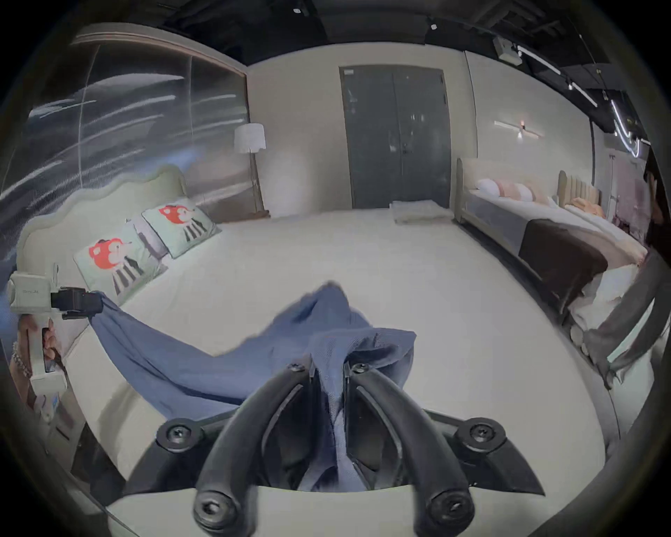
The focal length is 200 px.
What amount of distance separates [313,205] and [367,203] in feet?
2.566

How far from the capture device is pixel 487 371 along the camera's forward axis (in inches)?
9.49

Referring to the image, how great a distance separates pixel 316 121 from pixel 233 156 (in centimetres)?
119.3

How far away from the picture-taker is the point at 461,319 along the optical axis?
35.7cm

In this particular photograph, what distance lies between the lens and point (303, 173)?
8.425 feet

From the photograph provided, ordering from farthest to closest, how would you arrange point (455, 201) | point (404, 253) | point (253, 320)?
point (455, 201) → point (404, 253) → point (253, 320)

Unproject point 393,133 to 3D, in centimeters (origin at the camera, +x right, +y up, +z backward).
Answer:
(77.0, 180.6, -216.4)

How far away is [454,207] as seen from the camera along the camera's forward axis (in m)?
2.467

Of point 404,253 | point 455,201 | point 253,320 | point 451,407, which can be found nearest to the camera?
point 451,407

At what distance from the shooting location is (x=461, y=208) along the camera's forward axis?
2.321 metres

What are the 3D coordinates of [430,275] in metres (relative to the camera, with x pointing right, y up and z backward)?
(0.263, -0.016, -0.511)

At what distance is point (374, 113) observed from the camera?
6.757 feet

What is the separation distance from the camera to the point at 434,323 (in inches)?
14.21

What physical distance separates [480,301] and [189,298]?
820mm

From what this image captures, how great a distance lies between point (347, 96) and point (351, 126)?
446 millimetres

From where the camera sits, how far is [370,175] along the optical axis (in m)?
2.496

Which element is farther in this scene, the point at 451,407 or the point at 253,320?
the point at 253,320

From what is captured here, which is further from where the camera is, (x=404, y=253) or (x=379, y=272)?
(x=404, y=253)

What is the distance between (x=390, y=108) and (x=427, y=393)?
295.2 centimetres

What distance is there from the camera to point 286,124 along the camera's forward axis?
7.350 feet

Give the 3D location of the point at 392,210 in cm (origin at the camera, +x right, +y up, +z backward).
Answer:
(32.9, 34.1, -107.9)

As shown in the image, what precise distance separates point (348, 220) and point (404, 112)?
2.209m

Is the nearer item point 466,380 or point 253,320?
point 466,380
